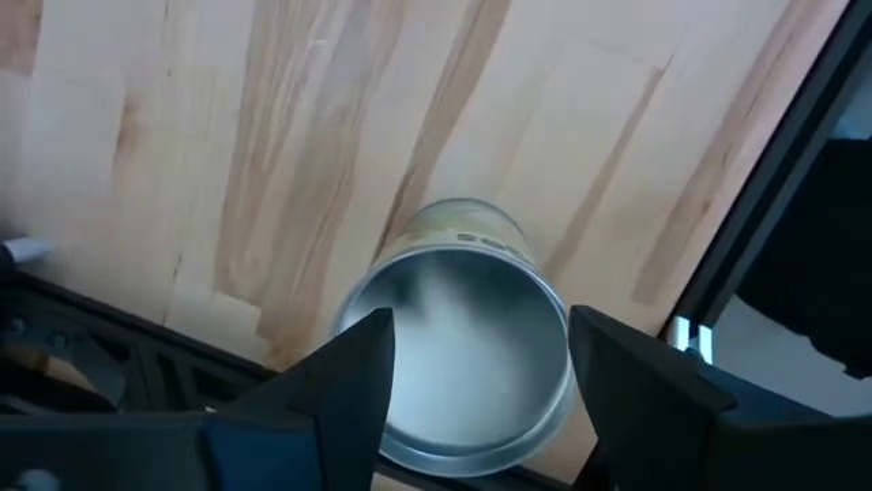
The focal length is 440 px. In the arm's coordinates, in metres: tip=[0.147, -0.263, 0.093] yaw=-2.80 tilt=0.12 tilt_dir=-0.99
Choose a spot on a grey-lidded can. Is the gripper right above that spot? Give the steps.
Grey-lidded can: at (480, 409)
Spot straight below the gripper: (477, 301)
Gap right in the picture ≈ 0.001 m
Gap up in the picture ≈ -0.033 m
Picture right, in the arm's axes = (cos(yaw), sin(yaw)) = (cos(-2.80), sin(-2.80)) = (-0.942, -0.335)
Picture up, in the arm's axes = (-sin(yaw), cos(yaw)) = (0.335, -0.942)
Move = gap right · picture right + gap up · picture up = 0.001 · (-0.942, -0.335) + (-0.033) · (0.335, -0.942) = (-0.012, 0.031) m
New position = tip + move = (0.147, -0.263) + (-0.012, 0.031) = (0.135, -0.232) m
Distance to move = √((-0.012)² + 0.031²) = 0.033 m
Lined up (within 0.02 m)? 0.033 ≥ 0.02, so no
